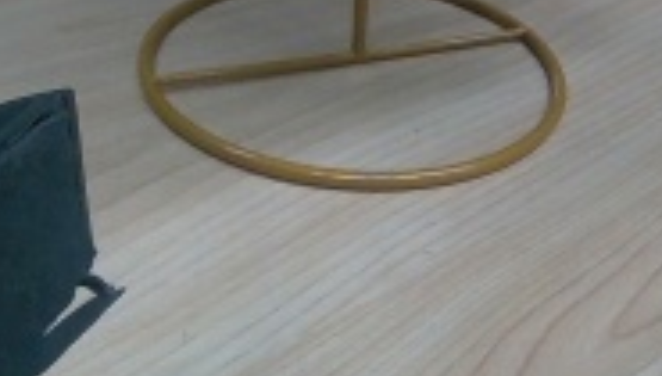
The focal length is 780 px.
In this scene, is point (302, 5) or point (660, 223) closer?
point (660, 223)

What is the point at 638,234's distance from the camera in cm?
22.5

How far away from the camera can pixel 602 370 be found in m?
0.185

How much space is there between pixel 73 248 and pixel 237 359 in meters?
0.104

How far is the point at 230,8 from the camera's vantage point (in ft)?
1.078

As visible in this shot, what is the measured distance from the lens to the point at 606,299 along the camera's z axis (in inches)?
8.02

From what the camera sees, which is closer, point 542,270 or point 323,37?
point 542,270

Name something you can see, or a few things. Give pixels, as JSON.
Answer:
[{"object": "gold wire stand", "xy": [356, 84]}]

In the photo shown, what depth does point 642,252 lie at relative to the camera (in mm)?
219

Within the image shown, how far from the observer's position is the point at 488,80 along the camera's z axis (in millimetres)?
291

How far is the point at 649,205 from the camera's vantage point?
0.773 feet

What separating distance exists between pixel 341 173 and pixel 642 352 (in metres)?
0.096

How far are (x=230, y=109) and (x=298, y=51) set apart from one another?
49mm

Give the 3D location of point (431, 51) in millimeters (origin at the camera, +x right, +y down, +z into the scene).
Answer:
(40, -55, 306)

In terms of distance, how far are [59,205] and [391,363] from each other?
4.62 inches

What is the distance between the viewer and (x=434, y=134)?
0.260 meters

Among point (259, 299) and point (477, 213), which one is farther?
point (477, 213)

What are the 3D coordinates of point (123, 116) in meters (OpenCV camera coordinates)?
(-0.068, -0.024, 0.260)
